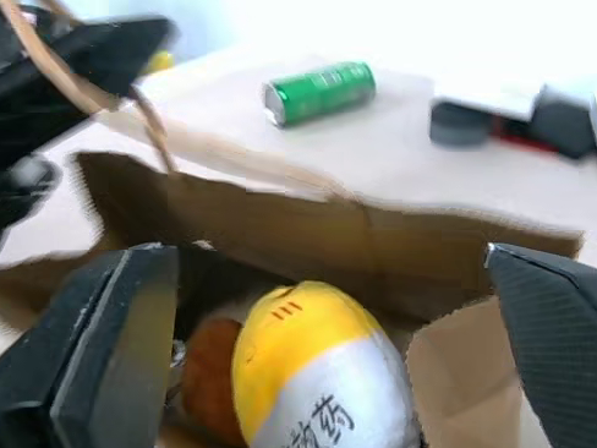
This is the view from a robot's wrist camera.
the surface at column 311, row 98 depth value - 560 millimetres.
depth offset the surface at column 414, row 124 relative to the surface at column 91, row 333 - 503 millimetres.
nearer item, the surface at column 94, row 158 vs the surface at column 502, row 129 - The surface at column 94, row 158.
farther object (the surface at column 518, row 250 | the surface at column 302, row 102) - The surface at column 302, row 102.
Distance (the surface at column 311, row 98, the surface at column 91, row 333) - 524 millimetres.
